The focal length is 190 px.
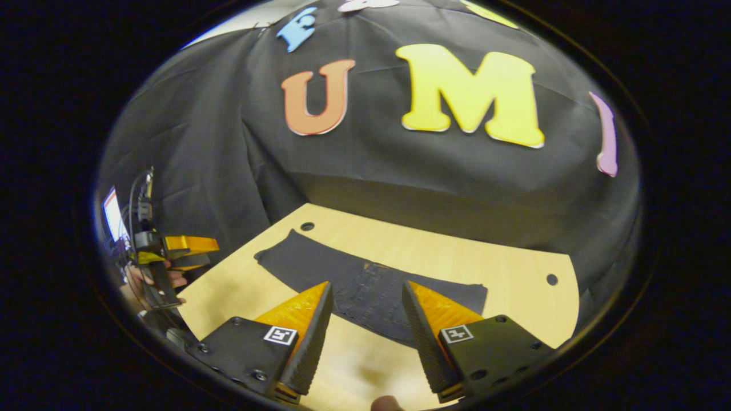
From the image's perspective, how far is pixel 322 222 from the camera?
0.68 meters

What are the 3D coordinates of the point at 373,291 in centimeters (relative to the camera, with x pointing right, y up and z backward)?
(1.4, -19.8, -35.5)

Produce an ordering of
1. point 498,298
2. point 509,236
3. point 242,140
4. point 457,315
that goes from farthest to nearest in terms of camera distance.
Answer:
point 242,140 → point 509,236 → point 498,298 → point 457,315

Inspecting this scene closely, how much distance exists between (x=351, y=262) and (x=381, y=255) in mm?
101

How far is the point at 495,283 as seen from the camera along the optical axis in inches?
14.11

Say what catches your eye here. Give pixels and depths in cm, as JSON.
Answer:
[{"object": "wooden table", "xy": [514, 274], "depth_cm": 36.7}]

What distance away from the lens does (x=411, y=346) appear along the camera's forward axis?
24.5 centimetres

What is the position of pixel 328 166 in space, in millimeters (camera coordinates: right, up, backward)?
(-141, 181, -643)

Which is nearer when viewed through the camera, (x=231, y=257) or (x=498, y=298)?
(x=498, y=298)

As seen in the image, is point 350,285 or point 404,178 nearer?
point 350,285

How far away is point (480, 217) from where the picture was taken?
471 millimetres

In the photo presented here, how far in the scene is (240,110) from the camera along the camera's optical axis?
55.6cm

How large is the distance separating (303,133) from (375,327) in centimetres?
70.6

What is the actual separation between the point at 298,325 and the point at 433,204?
1.703ft

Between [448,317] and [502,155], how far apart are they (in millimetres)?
460

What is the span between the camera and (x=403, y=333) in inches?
10.35

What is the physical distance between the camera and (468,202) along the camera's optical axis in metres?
0.47

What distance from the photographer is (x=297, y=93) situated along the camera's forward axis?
1.697ft
